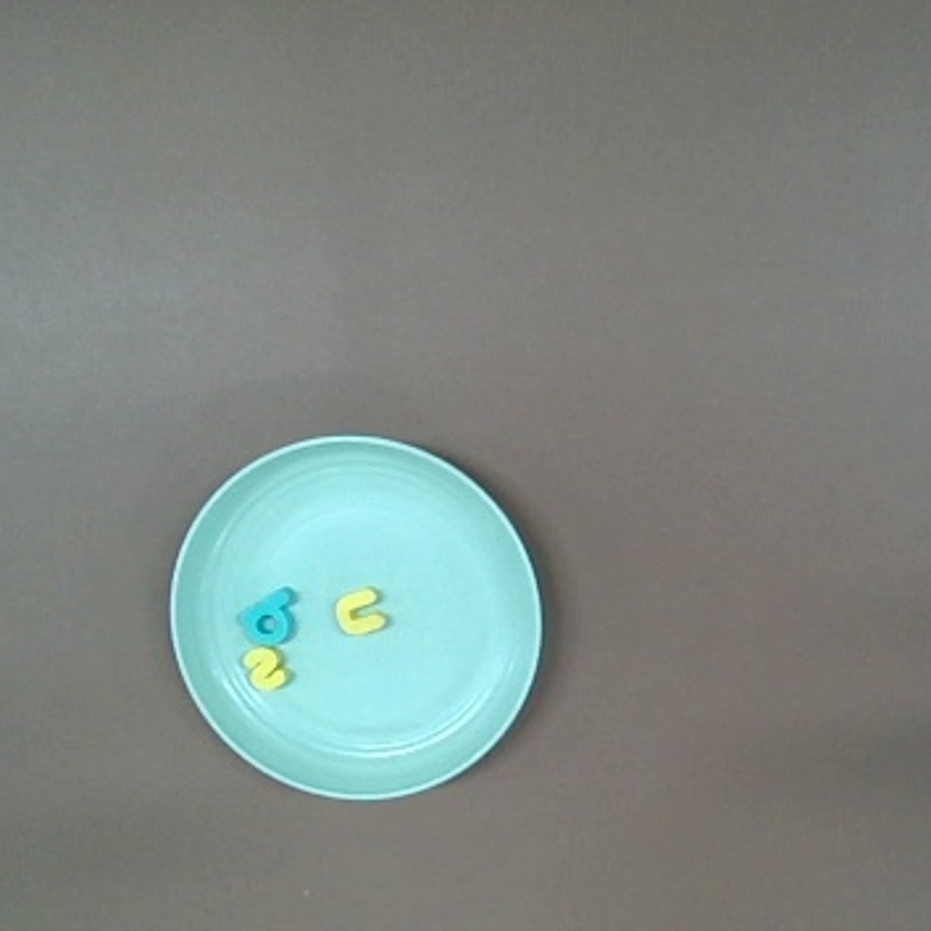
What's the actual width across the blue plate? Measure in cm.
My estimate is 19.7 cm.
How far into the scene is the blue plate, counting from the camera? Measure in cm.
Maybe 57.3 cm.
